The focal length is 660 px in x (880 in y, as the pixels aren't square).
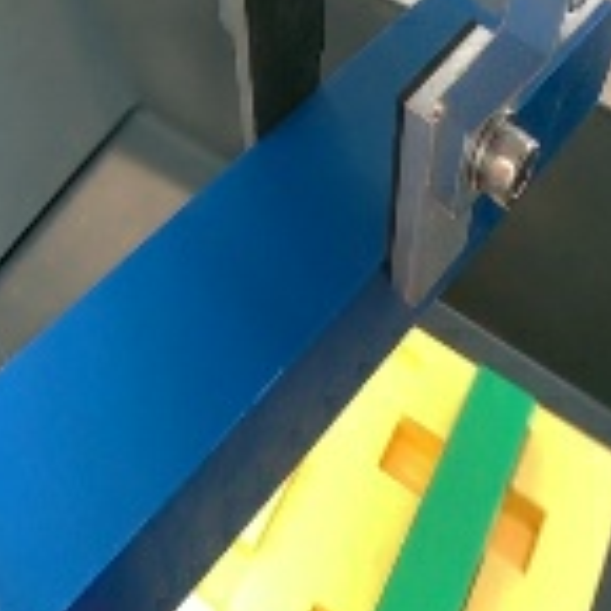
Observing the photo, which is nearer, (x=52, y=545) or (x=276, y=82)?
(x=52, y=545)

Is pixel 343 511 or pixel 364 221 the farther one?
pixel 343 511

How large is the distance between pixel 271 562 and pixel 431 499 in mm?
96

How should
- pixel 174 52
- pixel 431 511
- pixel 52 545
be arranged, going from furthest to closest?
pixel 174 52 > pixel 431 511 > pixel 52 545

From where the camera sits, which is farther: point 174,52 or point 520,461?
point 174,52

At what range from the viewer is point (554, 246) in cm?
43.2

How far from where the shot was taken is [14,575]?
0.366 ft

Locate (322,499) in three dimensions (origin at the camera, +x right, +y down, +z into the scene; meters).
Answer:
(0.010, 0.087, 0.390)

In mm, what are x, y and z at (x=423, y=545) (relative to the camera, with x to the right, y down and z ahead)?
(62, 94, 340)

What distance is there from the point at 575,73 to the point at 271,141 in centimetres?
9.3

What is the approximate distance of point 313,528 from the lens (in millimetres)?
382

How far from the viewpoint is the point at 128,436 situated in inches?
4.91

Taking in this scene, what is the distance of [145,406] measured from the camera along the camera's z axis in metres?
0.128

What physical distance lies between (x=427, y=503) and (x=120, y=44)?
413 millimetres

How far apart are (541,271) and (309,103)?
0.320 m

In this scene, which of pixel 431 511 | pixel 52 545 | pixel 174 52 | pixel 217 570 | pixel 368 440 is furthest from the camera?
pixel 174 52

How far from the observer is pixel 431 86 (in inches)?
4.74

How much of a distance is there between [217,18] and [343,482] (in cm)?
28.8

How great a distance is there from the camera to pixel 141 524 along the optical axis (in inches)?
4.59

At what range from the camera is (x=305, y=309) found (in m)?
0.139

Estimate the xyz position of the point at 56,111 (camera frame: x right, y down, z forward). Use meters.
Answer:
(-0.210, -0.123, 0.560)

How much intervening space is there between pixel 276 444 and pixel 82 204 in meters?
0.456

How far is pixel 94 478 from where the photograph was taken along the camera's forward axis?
12.0 centimetres
